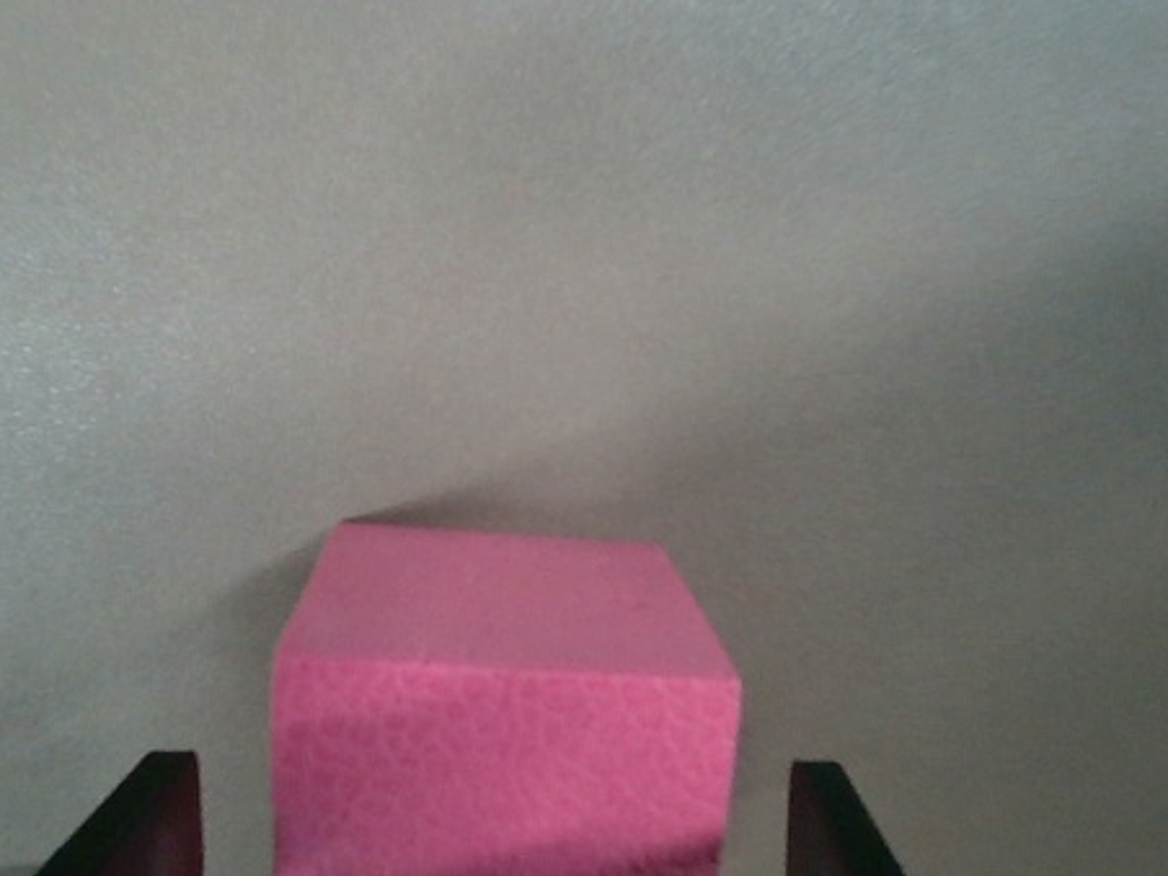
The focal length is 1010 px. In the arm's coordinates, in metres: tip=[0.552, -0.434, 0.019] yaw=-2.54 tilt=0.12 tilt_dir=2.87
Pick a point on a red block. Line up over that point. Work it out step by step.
Red block: pixel (502, 810)
Spot straight below the gripper: (495, 810)
Error right in the image ≈ 0.001 m
Error up in the image ≈ 0.020 m
Image right, in the arm's axes = (cos(yaw), sin(yaw)) = (cos(-2.54), sin(-2.54)) = (-0.824, -0.566)
Image up, in the arm's axes = (-sin(yaw), cos(yaw)) = (0.566, -0.824)
Move = error right · image right + error up · image up = 0.001 · (-0.824, -0.566) + 0.020 · (0.566, -0.824) = (0.010, -0.017) m
Target = tip + move = (0.552, -0.434) + (0.010, -0.017) = (0.562, -0.451) m
Distance to move = √(0.010² + (-0.017)²) = 0.01972 m
Lined up to begin with (within 0.02 m)? 0.01972 < 0.02, so yes
